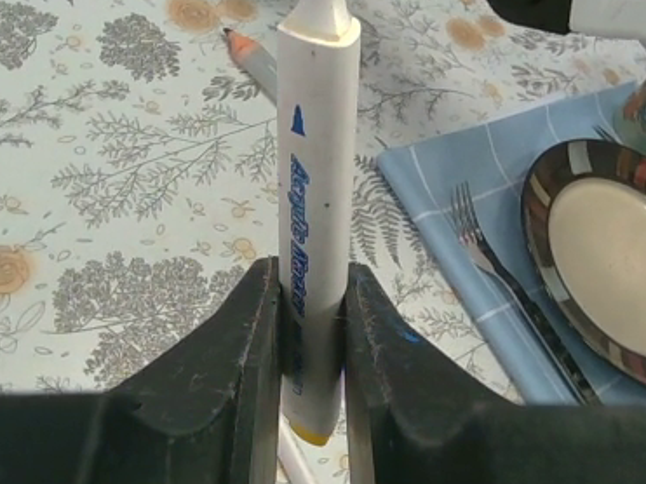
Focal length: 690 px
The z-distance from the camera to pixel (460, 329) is 47.4 centimeters.
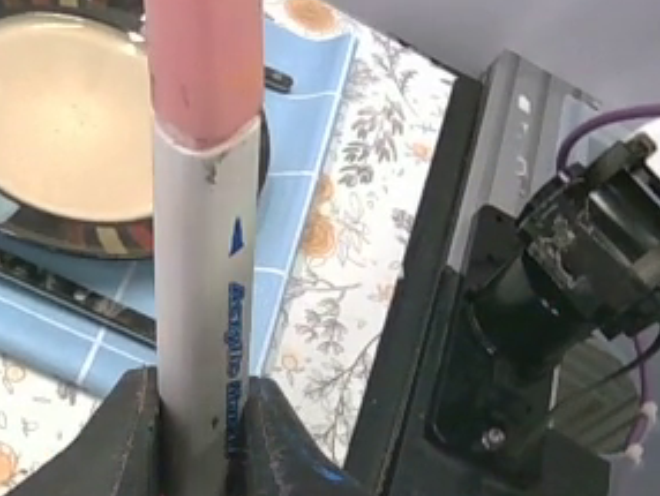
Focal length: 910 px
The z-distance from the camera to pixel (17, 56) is 51.5 centimeters.
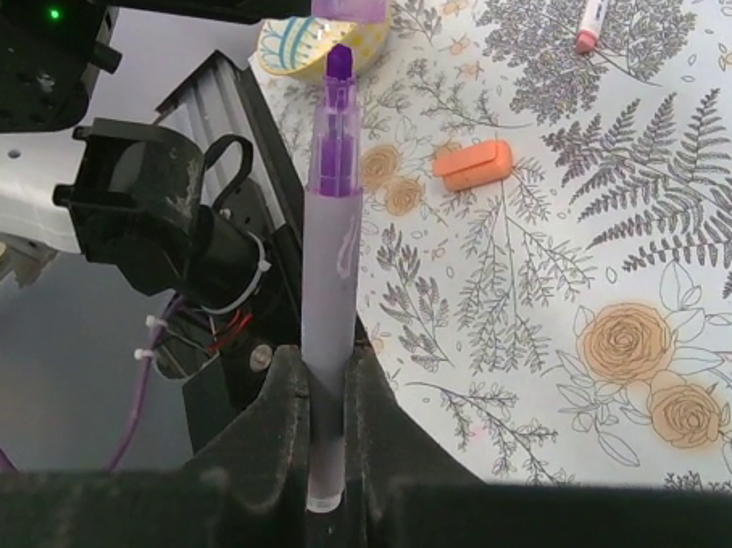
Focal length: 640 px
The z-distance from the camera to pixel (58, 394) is 55.5 centimeters.
